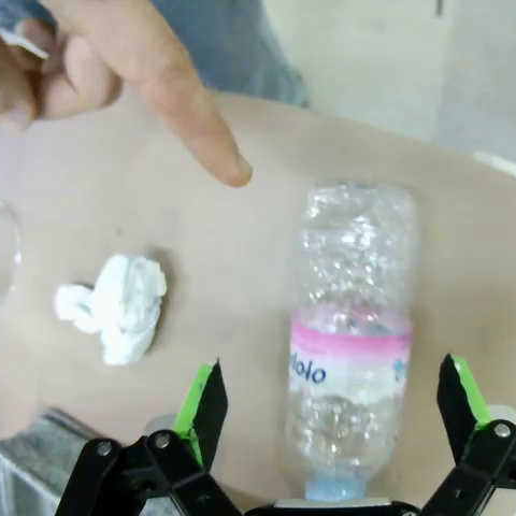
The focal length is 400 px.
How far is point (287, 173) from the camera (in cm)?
20.4
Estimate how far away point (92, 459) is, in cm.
8.4
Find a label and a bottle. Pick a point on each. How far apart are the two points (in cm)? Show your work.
Label: at (363, 370), depth ≈ 15.7 cm
Bottle: at (349, 352), depth ≈ 15.6 cm
Difference across the image ≈ 1.0 cm
Depth difference = 15.7 − 15.6 = 0.1 cm
Distance = √(difference across the image² + depth difference²) = √(1.0² + 0.1²) = 1.0 cm
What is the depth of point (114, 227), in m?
0.23
